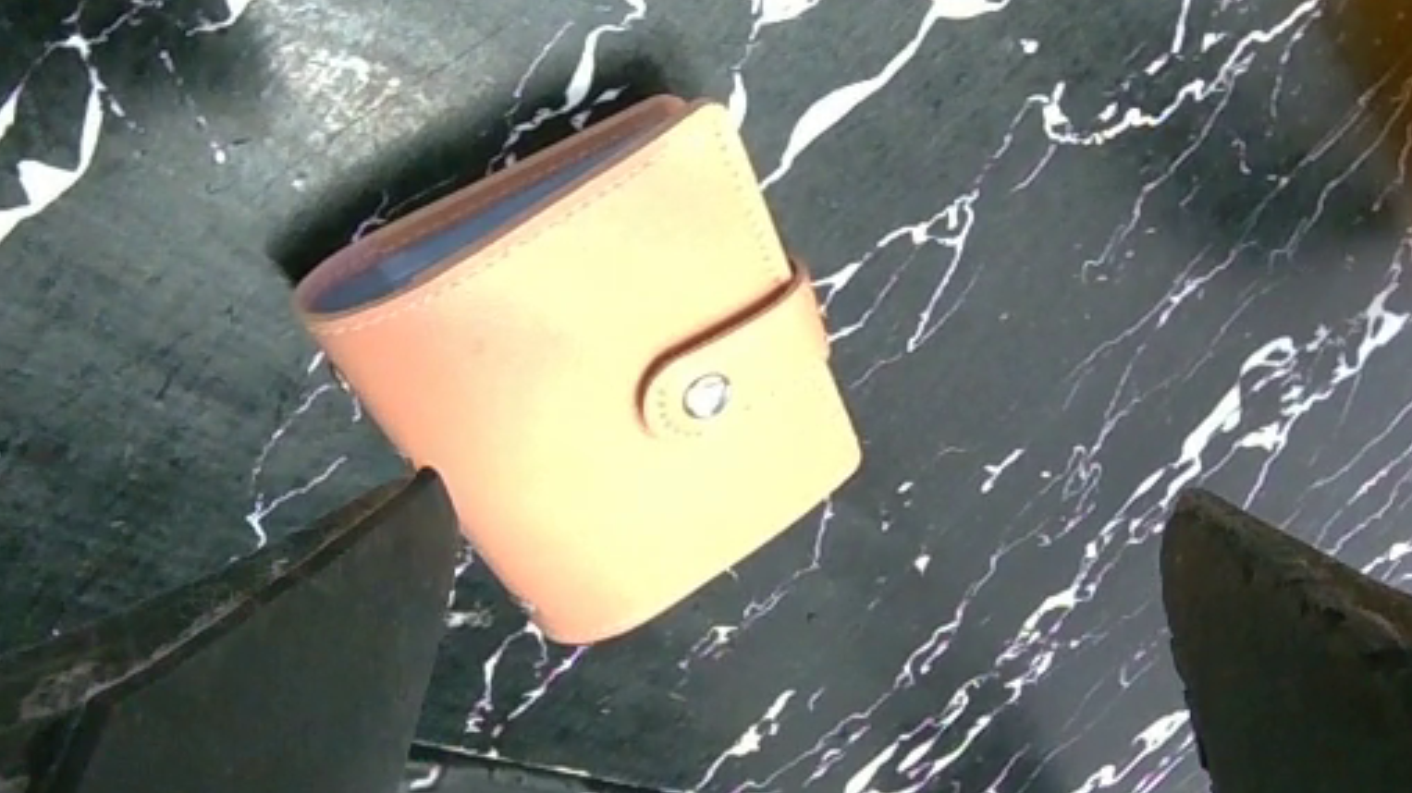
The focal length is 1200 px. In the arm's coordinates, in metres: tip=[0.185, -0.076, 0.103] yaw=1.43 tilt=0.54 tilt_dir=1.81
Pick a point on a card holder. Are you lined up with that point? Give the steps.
Card holder: at (572, 336)
Where the gripper would land: (597, 221)
Offset right in the image ~ -0.007 m
Offset up in the image ~ -0.021 m
Image right, in the arm's axes = (cos(yaw), sin(yaw)) = (cos(1.43), sin(1.43)) = (0.140, 0.990)
Image up, in the arm's axes = (-sin(yaw), cos(yaw)) = (-0.990, 0.140)
Move = offset right * image right + offset up * image up = -0.007 * (0.140, 0.990) + (-0.021) * (-0.990, 0.140) = (0.020, -0.010) m
Target = tip + move = (0.185, -0.076) + (0.020, -0.010) = (0.205, -0.086) m
Distance to move = sqrt(0.020**2 + (-0.010)**2) = 0.022 m
Lined up (within 0.02 m)? 0.022 >= 0.02, so no
